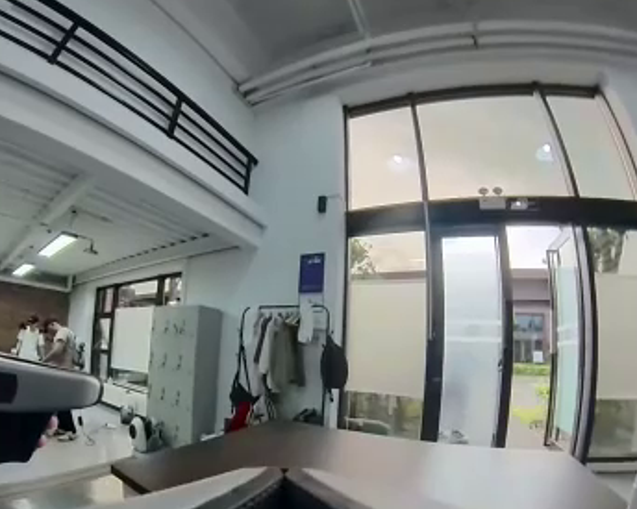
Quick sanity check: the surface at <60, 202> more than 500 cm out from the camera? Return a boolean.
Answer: False
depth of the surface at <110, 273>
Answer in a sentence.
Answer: I'd say 437 cm.
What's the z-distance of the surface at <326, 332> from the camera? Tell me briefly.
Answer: Roughly 248 cm.
